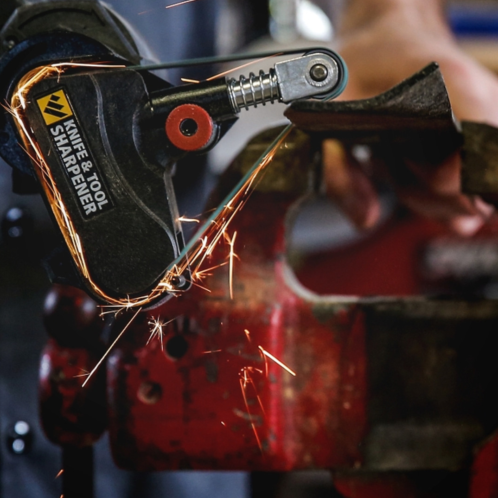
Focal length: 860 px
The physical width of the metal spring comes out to 0.012 meters.
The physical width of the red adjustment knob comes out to 0.017 meters.
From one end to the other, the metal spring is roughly 0.017 meters.
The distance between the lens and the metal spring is 0.300 meters.
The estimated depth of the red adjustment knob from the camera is 0.307 meters.
